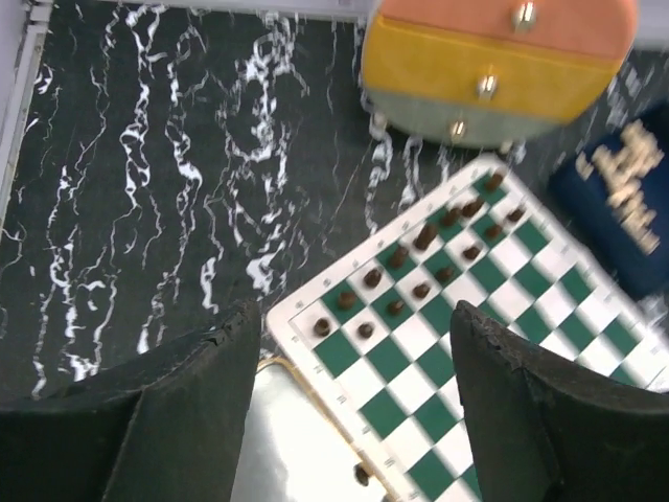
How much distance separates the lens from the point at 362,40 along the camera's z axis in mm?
585

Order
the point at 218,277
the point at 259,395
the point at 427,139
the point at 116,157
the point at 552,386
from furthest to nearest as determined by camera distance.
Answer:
the point at 427,139 > the point at 116,157 > the point at 218,277 > the point at 259,395 > the point at 552,386

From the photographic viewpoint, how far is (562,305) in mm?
488

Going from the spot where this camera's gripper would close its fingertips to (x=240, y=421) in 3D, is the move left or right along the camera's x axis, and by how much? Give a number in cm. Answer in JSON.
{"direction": "left", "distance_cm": 3.3}

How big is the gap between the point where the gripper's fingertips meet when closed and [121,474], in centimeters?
9.2

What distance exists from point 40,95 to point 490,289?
1.787 feet

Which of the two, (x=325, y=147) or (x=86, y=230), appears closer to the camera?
(x=86, y=230)

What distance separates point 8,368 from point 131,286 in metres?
0.126

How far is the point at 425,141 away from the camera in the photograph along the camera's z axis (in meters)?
0.543

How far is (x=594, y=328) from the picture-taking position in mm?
482

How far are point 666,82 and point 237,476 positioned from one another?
740 millimetres

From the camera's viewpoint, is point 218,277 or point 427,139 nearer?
point 218,277

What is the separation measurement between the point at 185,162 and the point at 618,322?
1.691ft

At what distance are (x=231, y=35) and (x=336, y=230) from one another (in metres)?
0.287

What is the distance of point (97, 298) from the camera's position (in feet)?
1.492

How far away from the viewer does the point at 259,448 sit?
0.420 meters

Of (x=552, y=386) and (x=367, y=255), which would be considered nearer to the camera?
(x=552, y=386)

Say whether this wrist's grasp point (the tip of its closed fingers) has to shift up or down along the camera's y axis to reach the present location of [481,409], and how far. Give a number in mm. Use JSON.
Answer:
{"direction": "down", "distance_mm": 20}

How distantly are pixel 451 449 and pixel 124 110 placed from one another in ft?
1.656

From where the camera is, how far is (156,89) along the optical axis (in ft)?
1.757

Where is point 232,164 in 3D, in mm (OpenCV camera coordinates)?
(-113, -96, 513)

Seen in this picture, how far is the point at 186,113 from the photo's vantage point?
529mm

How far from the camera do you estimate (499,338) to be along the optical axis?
10.4 centimetres

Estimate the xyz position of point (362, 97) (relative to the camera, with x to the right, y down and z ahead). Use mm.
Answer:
(35, -188, 555)

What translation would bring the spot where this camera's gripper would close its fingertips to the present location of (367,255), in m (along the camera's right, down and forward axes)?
(0.030, -0.014, 0.340)

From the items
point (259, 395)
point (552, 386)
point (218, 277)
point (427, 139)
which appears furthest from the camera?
point (427, 139)

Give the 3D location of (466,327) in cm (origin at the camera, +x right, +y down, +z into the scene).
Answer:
(3.7, 2.1, 12.4)
